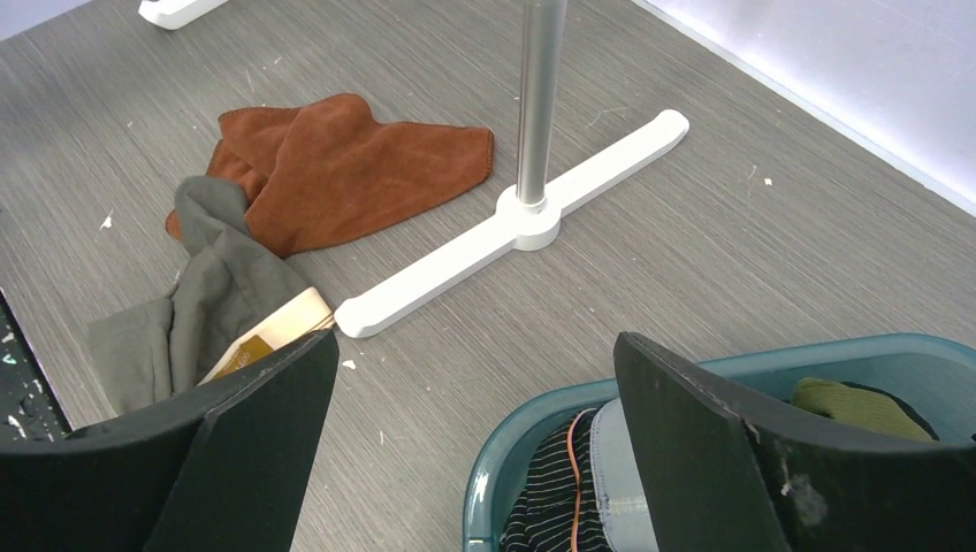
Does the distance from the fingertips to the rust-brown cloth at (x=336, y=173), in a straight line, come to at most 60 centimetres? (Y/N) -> Y
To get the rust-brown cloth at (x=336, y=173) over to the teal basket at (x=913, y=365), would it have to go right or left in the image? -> Right
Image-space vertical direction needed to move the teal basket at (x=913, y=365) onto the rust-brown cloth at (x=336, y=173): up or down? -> Up
